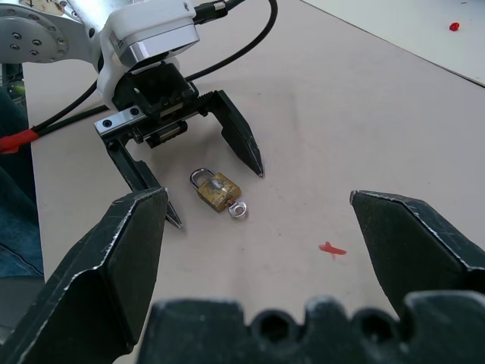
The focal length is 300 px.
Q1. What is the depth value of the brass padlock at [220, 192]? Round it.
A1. Approximately 21 centimetres.

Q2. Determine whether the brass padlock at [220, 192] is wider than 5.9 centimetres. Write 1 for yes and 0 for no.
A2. 0

